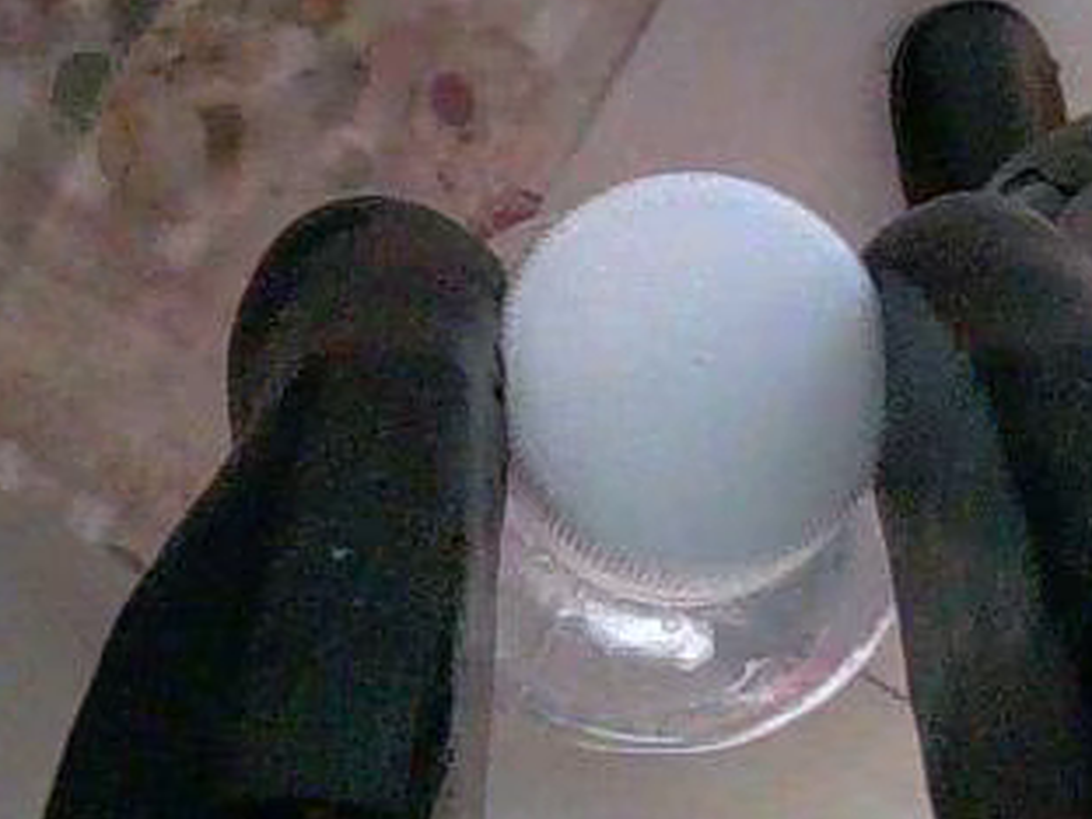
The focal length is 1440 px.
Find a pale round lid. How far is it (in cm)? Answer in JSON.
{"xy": [691, 341], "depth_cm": 9.5}
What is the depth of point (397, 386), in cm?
7.7
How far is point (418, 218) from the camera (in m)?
0.098
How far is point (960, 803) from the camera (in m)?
0.081
